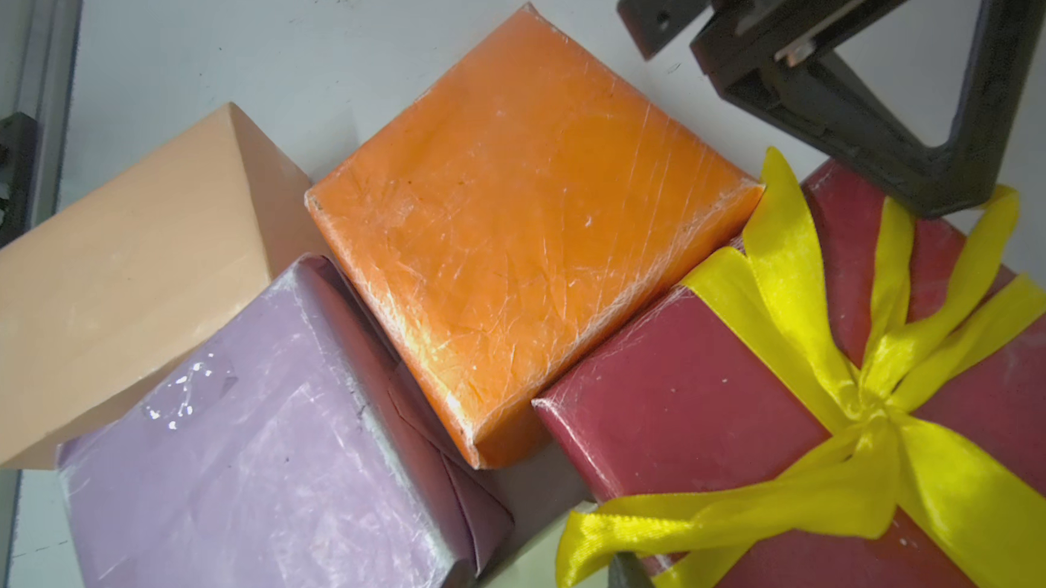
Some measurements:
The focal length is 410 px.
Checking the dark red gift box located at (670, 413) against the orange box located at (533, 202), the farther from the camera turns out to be the orange box.
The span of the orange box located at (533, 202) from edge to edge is 129 millimeters.
